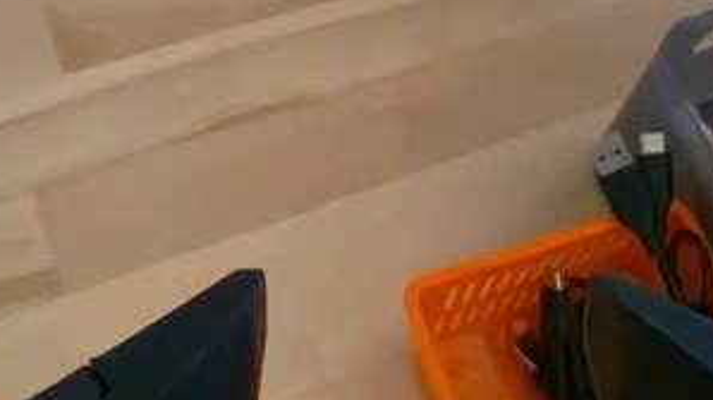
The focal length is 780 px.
Prompt: what depth is the orange basket at pixel x=510, y=379 at
Response: 30.2cm

Prompt: Along the viewing direction, how far away is the surface at x=70, y=255?
Response: 29.9cm

Prompt: What distance is the surface at x=472, y=386 from the camera at?
Response: 29.9cm

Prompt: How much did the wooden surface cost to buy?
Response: Can't tell from the photo.

Prompt: Work out how much farther the surface at x=439, y=161 lies from the camera than the surface at x=651, y=120 does.
Response: 5.0cm

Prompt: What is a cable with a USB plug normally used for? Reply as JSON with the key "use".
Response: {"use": "charging devices or transferring data"}

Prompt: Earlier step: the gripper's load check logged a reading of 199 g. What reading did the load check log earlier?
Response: 199 g

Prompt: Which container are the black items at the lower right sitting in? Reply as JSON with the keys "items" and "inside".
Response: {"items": "black items", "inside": "orange basket"}

